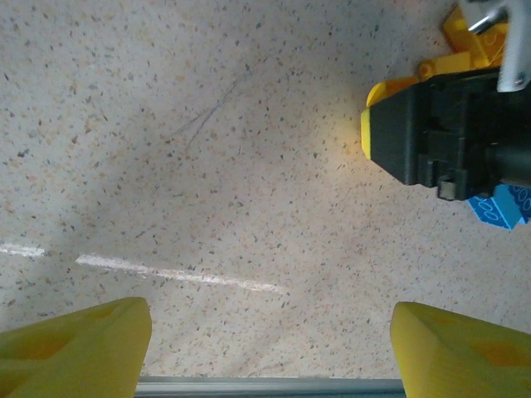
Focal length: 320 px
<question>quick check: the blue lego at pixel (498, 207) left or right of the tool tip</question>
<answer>Right</answer>
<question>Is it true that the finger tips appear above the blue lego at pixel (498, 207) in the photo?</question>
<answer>Nope</answer>
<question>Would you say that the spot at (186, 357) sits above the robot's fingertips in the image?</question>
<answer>Nope</answer>
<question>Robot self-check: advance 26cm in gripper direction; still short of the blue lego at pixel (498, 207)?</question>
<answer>Nope</answer>
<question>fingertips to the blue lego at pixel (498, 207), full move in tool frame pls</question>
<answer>Right: 21.2cm, then down: 7.0cm, then forward: 19.7cm</answer>
